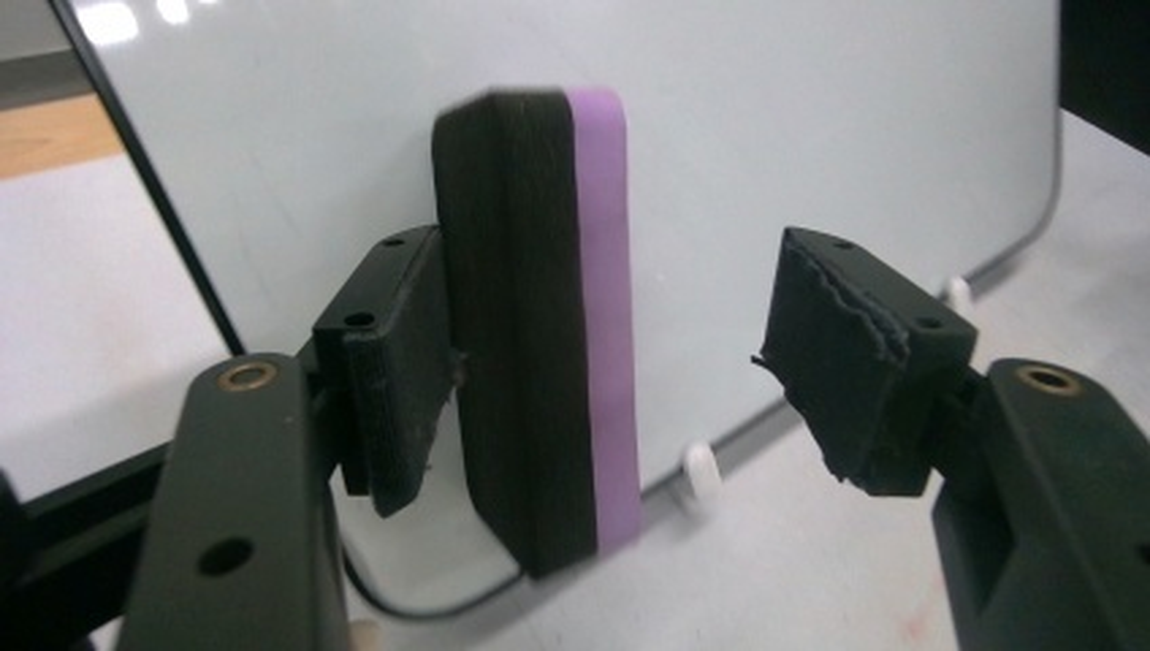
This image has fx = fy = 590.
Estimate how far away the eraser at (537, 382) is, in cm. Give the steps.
True size ≈ 10.7 cm
Endpoints: (526, 89), (545, 574)
Size in pixels = √((545 - 526)² + (574 - 89)²) = 485 px
Distance from the camera = focal length × true size / size in pixels = 590 × 10.7 / 485 = 13.0 cm
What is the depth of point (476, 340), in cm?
12.8
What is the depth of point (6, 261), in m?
0.26
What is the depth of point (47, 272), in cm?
26.0
